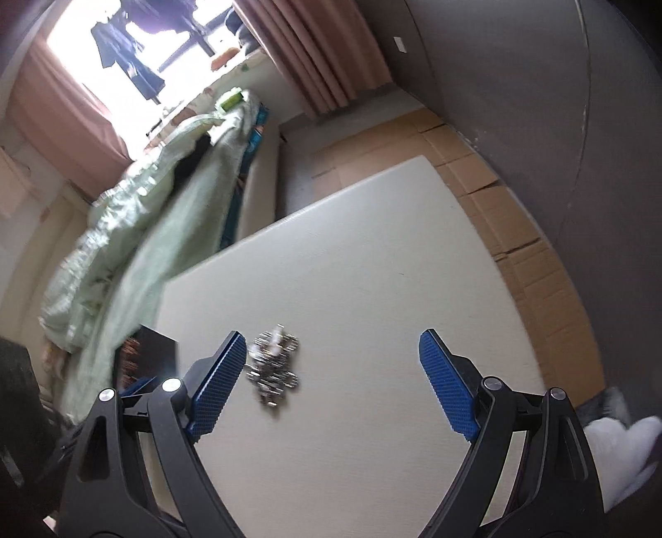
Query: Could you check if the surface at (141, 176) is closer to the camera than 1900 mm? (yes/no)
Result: yes
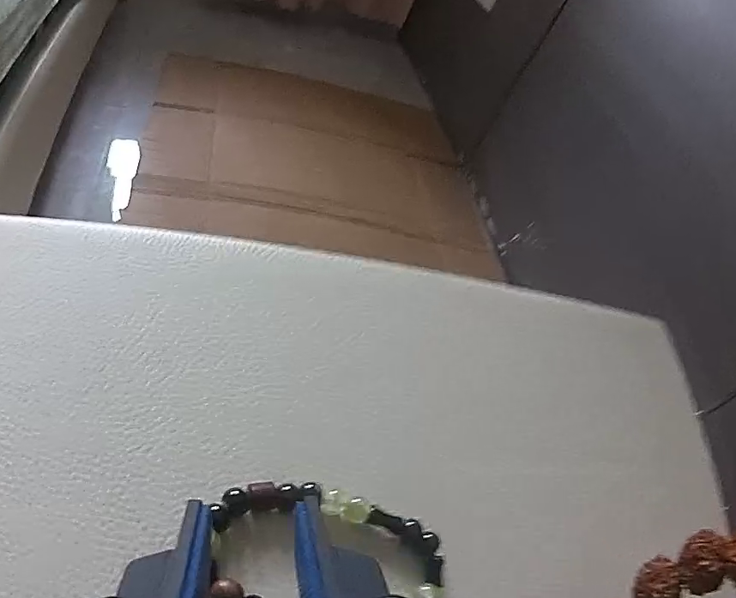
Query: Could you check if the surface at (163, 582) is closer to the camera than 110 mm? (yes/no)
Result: yes
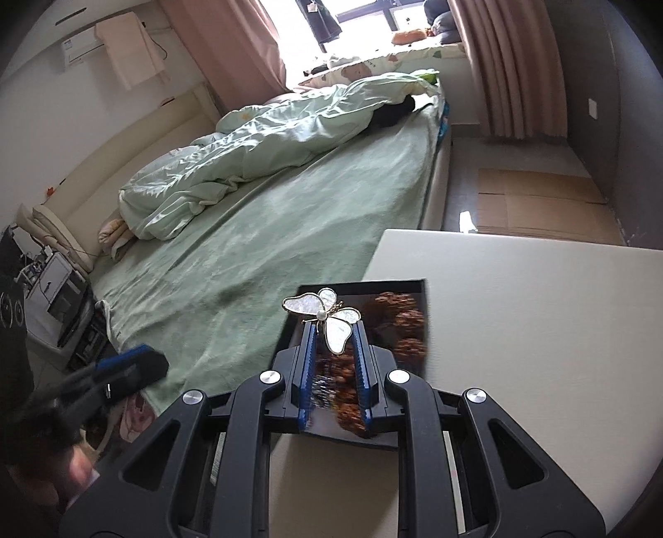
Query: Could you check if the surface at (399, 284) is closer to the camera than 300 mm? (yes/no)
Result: yes
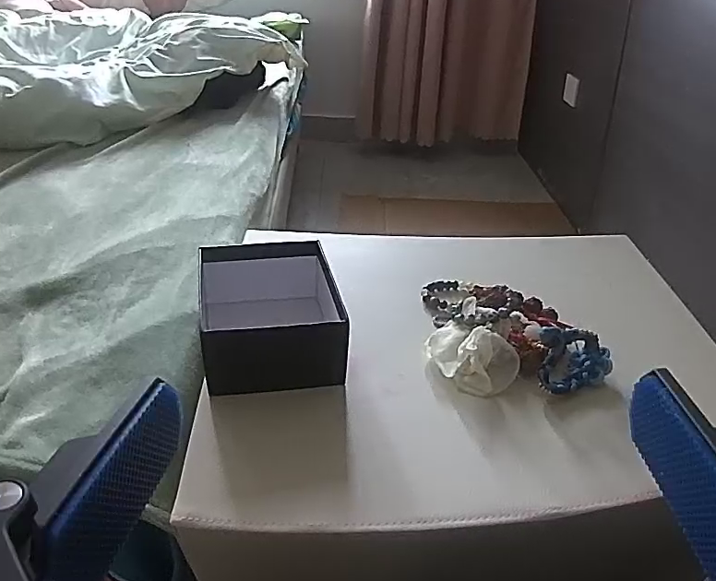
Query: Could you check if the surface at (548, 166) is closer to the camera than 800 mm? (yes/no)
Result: no
